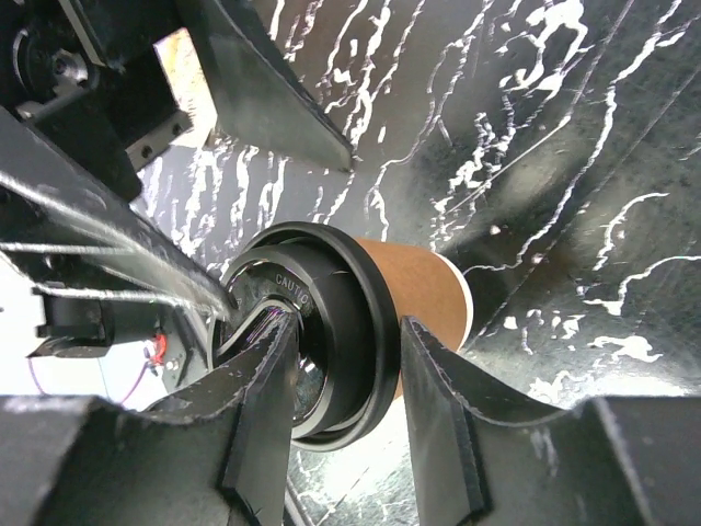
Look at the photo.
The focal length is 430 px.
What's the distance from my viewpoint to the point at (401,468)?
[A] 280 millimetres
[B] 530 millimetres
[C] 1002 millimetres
[A] 280 millimetres

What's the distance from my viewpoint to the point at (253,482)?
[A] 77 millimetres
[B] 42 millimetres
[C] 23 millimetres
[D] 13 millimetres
[A] 77 millimetres

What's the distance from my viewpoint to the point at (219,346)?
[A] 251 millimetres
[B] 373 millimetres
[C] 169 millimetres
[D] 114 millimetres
[C] 169 millimetres

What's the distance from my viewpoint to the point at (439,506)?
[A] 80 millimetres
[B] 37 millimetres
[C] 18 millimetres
[A] 80 millimetres

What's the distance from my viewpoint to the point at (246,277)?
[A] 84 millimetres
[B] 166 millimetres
[B] 166 millimetres

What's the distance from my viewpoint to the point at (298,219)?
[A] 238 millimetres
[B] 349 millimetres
[B] 349 millimetres

